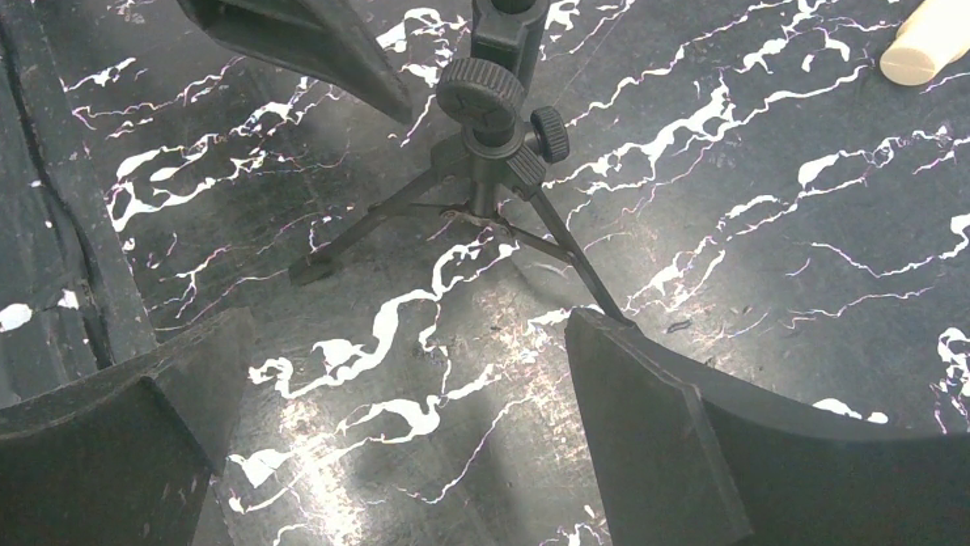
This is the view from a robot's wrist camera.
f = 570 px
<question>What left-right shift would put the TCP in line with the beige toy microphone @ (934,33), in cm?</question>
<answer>right 26.6 cm</answer>
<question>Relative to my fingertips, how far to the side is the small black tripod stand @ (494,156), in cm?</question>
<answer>right 3.0 cm</answer>
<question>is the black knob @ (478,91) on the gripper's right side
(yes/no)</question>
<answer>yes</answer>
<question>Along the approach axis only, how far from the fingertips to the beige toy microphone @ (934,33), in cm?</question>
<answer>approx. 18.1 cm</answer>
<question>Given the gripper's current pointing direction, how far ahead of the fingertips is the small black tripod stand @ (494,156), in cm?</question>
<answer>approx. 7.2 cm</answer>
